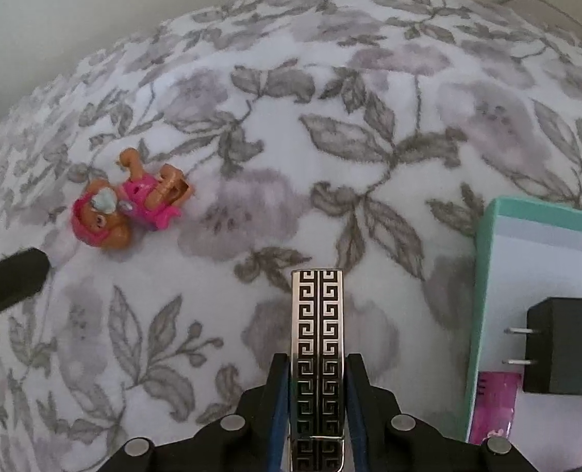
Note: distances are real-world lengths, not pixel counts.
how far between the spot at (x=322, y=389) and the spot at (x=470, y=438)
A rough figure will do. 62 millimeters
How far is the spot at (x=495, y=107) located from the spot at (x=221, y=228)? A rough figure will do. 181 millimeters
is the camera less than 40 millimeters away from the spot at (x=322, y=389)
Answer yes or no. No
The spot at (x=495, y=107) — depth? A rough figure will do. 157 millimeters
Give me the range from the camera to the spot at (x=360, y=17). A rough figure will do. 227 millimeters
